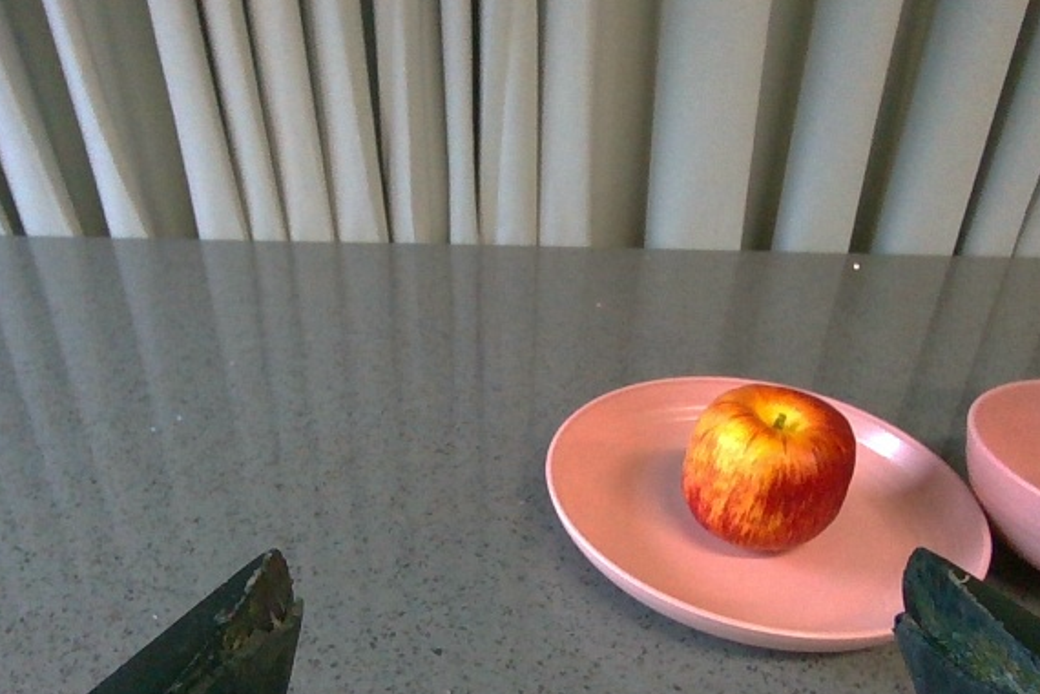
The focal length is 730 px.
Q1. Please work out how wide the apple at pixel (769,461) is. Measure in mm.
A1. 66mm

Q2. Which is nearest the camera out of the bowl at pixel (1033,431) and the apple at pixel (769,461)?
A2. the apple

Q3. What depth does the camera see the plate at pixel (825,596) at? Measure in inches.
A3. 11.9in

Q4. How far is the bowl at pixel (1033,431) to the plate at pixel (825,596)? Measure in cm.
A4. 15.9cm

